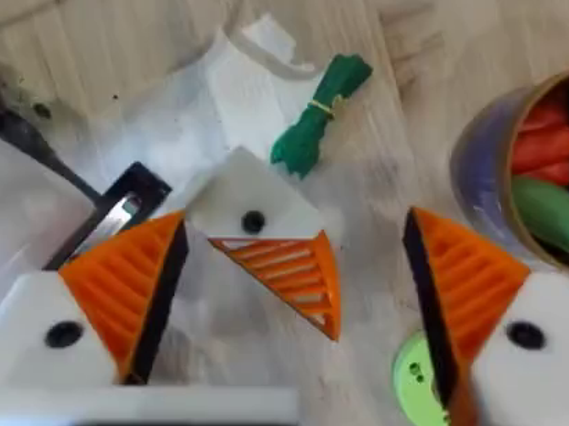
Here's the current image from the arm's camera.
In this image, the depth of the holder near 248,213 is roughly 9 inches.
From where the picture was taken, the surface at 143,109 is about 15 inches away.
From the viewpoint, the surface at 364,20 is farther than the surface at 24,172 by approximately 9 inches.
The holder near 248,213 and the surface at 327,192 are 7 inches apart.
The direct distance between the surface at 364,20 and the surface at 24,172 works out to 12 inches.
